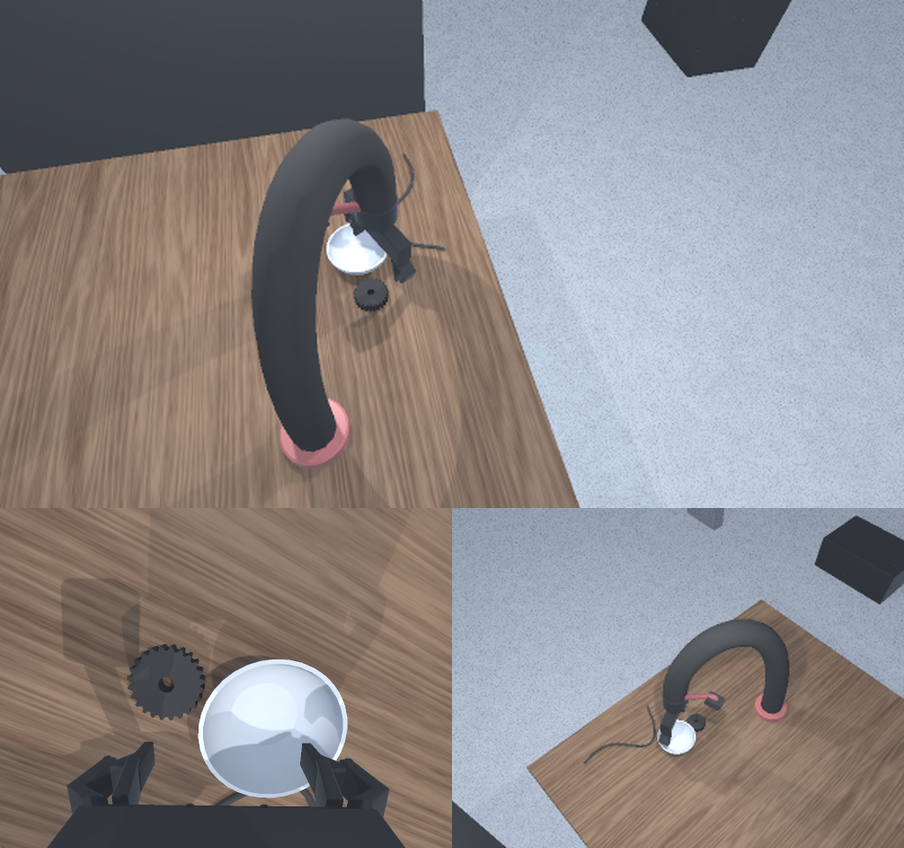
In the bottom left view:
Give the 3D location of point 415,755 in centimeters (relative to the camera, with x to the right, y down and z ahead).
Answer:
(16.5, 6.7, 21.1)

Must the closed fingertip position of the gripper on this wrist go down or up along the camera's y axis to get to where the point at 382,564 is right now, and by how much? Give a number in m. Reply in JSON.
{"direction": "up", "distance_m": 0.133}

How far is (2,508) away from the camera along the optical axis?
15.1cm

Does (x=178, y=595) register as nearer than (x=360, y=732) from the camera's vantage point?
Yes

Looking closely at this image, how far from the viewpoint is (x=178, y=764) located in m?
0.201

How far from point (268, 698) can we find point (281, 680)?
1.8 cm

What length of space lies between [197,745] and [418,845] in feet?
0.790

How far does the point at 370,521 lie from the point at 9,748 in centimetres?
31.2

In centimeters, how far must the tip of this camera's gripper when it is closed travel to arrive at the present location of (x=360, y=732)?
11.6

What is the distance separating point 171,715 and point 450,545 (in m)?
0.230

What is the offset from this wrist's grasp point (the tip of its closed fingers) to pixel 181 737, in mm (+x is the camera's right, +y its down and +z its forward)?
(-37, -5, 25)

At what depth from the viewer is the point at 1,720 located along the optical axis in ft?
0.603

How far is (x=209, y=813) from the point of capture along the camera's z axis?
4.14 inches

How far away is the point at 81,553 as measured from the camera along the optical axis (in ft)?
0.523

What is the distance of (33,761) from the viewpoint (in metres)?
0.194

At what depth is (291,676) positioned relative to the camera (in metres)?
0.174

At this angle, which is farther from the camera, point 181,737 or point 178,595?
point 181,737

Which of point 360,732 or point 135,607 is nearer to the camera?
point 135,607

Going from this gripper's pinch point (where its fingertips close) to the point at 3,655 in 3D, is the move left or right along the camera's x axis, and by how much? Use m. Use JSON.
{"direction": "left", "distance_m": 0.160}

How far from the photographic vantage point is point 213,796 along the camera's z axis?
21.0 cm

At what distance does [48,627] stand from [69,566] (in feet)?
0.148

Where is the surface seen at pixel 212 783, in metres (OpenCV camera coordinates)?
(-0.012, 0.090, 0.207)

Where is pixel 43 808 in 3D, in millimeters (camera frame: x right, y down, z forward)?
(-153, 109, 204)

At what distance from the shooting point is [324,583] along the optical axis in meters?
0.172

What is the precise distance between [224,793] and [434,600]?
22.3 cm
